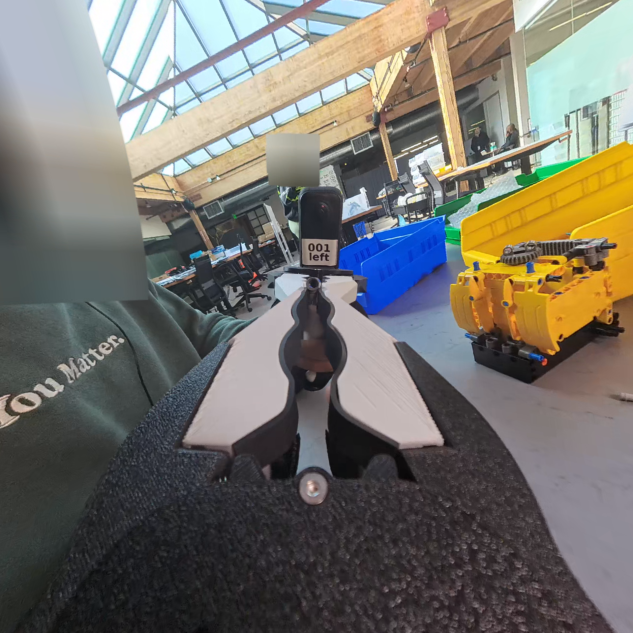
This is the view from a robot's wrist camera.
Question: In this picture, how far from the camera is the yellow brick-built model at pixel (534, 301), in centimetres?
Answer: 20.2 cm

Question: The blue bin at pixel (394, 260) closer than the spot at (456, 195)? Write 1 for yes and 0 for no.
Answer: 1

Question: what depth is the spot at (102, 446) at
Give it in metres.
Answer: 0.184 m

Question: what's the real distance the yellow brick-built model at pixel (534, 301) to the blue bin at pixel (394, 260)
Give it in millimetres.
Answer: 311 mm

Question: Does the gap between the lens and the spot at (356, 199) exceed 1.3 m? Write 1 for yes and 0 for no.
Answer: 1

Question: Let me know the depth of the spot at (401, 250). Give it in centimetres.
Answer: 50.4 cm

